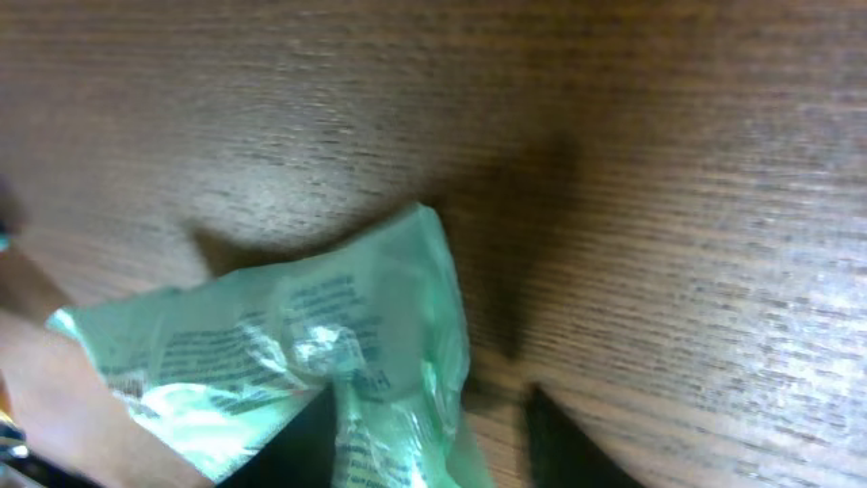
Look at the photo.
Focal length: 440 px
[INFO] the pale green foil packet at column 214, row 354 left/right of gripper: left
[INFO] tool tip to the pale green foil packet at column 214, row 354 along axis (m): 0.01
